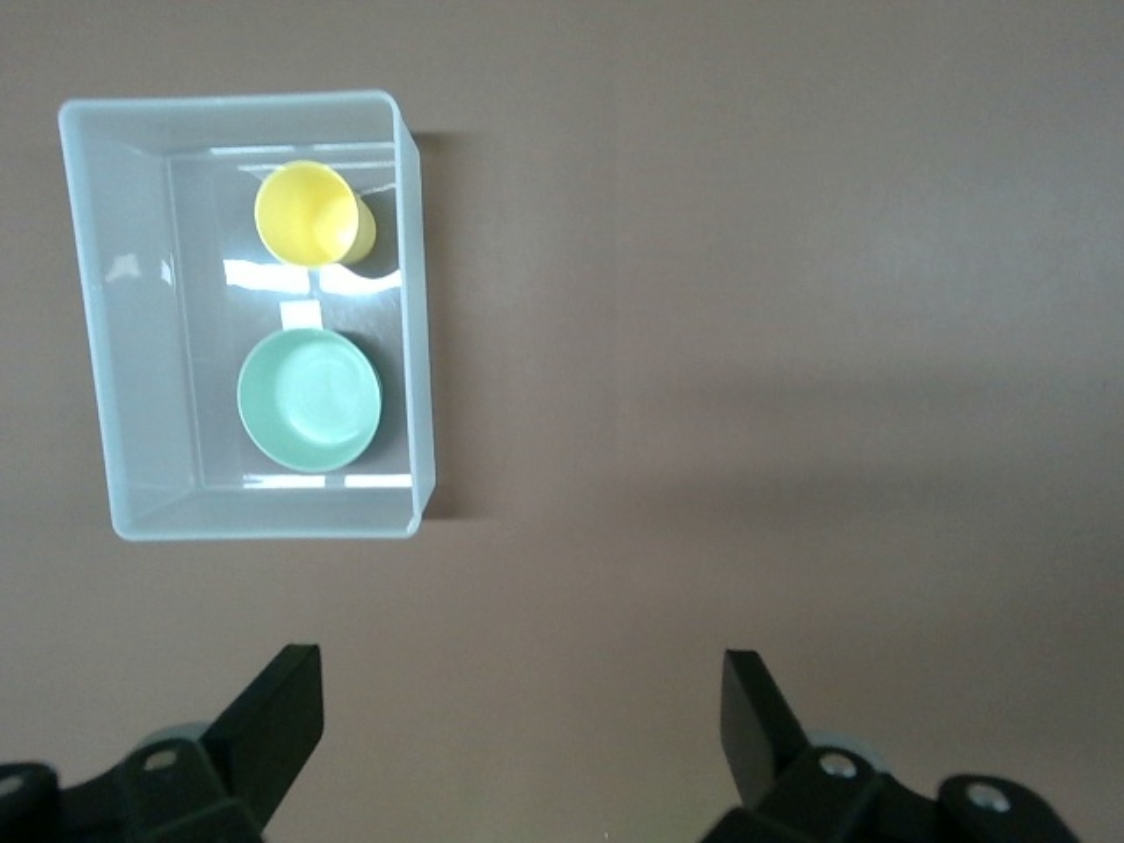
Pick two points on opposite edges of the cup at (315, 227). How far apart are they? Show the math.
Real span: about 8.1 cm
Edges: (315, 162), (315, 266)
Span in the image = 266 - 162 = 104 px
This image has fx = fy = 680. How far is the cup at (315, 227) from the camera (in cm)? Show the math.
Distance = focal length * real span / span in the image = 680 * 8.1 / 104 = 53.0 cm
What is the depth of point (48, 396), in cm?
60.6
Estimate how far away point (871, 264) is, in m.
0.574
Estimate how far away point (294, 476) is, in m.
0.614
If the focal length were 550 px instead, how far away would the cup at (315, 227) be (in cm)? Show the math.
Distance = focal length * real span / span in the image = 550 * 8.1 / 104 = 42.8 cm
